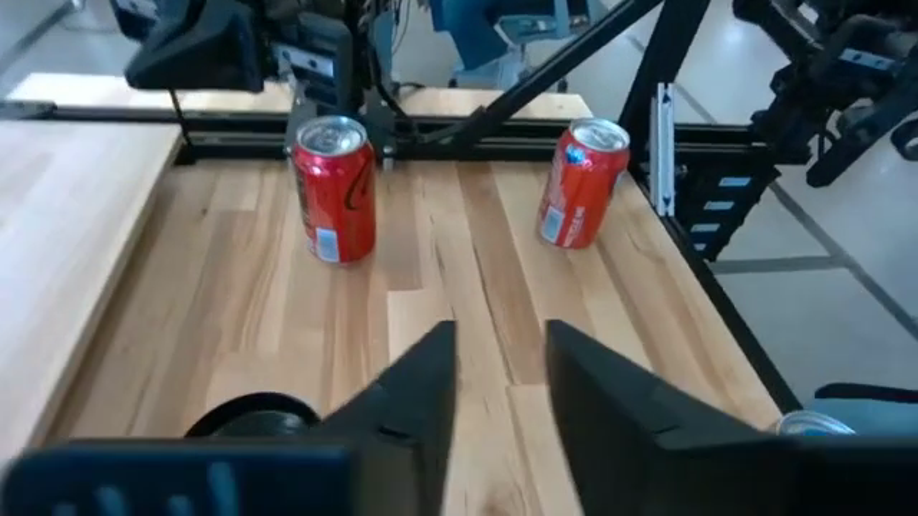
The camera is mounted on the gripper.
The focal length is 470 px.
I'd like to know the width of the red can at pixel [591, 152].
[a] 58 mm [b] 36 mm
[a] 58 mm

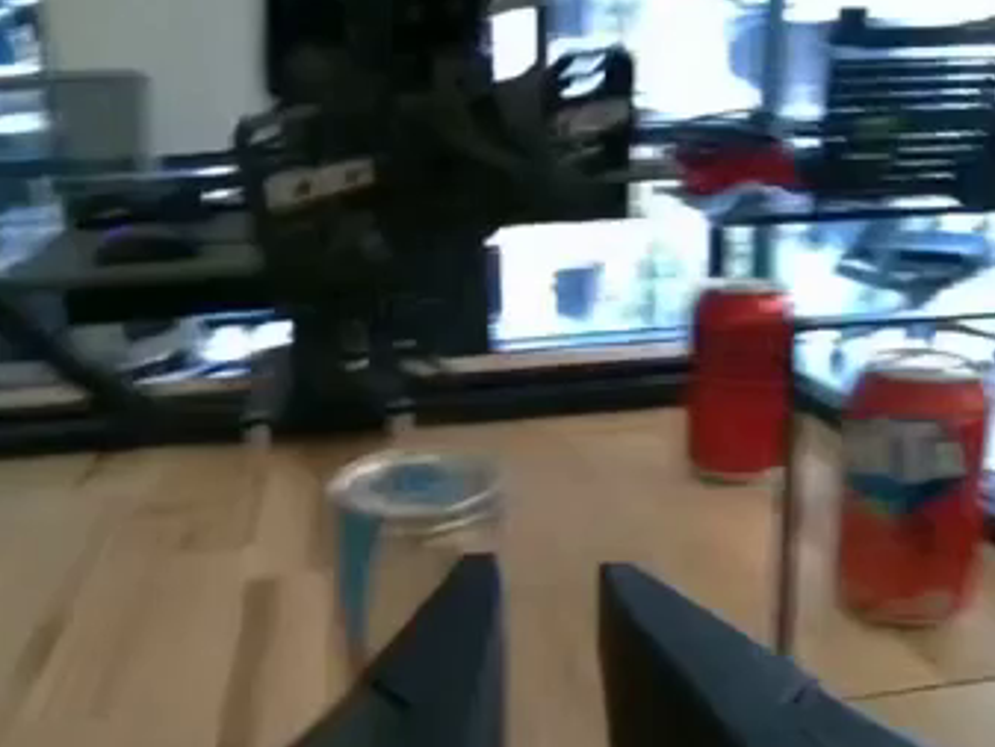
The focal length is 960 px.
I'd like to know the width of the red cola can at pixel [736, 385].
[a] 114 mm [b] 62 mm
[b] 62 mm

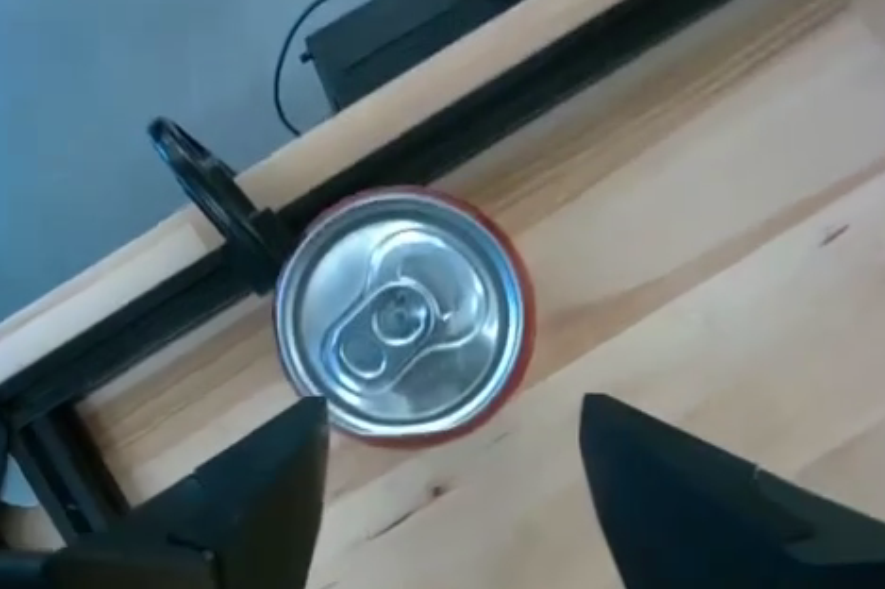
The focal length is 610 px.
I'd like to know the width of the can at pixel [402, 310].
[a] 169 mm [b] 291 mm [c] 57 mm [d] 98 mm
[c] 57 mm

